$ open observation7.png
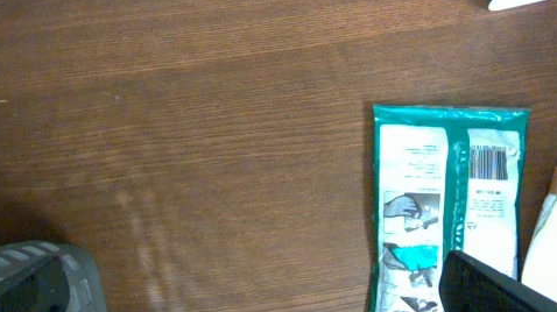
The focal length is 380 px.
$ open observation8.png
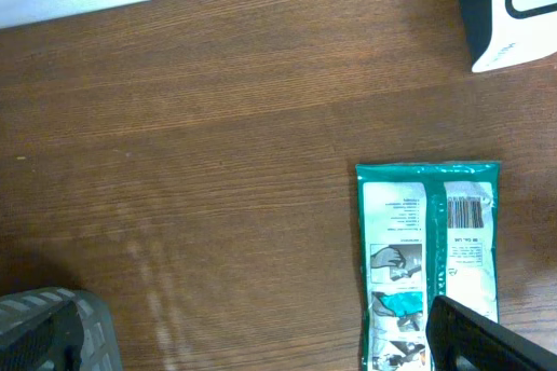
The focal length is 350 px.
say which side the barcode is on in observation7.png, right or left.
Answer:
right
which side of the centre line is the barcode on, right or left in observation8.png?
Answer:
right
